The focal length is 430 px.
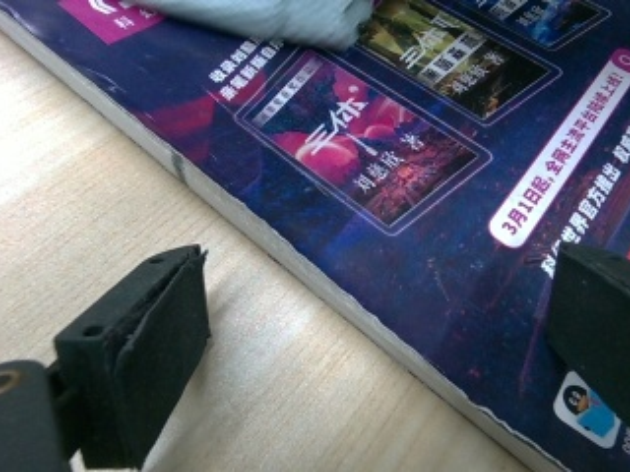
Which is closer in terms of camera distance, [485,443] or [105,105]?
[485,443]

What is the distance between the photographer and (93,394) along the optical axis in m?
0.06

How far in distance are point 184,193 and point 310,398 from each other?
6.4 cm

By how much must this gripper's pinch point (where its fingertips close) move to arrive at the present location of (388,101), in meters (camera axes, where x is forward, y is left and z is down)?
(0.015, -0.005, -0.048)

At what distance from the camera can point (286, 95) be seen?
126 mm

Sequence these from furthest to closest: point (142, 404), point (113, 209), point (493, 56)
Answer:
1. point (493, 56)
2. point (113, 209)
3. point (142, 404)

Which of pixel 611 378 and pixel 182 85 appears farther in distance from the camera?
pixel 182 85

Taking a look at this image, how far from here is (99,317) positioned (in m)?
0.06

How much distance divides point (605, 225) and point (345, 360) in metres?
0.08

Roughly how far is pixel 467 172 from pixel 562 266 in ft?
0.14

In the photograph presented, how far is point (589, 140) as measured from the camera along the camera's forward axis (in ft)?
0.40

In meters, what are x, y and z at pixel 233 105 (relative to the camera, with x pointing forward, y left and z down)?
(0.123, 0.023, -0.037)

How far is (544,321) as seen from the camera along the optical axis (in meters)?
0.09

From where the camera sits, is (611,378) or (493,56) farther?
(493,56)

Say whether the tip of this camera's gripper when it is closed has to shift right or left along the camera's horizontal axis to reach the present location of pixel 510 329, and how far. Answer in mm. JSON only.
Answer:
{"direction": "right", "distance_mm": 26}

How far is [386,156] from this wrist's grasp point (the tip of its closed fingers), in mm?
30

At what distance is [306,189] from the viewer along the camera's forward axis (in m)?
0.11

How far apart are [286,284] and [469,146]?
0.07 m

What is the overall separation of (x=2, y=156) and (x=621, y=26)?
0.684 feet

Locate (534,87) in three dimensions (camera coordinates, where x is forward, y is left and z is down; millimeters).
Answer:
(133, -71, -48)

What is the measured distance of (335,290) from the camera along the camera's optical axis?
100 millimetres

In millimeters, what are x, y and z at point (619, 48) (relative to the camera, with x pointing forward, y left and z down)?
(144, -108, -67)

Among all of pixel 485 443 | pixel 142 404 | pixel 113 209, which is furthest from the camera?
pixel 113 209

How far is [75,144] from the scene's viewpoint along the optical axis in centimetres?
12.7

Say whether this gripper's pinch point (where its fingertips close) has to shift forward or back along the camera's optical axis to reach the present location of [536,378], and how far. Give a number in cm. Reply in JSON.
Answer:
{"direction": "back", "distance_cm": 3.0}

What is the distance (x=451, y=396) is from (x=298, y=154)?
71mm

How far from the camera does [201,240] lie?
11.4 centimetres
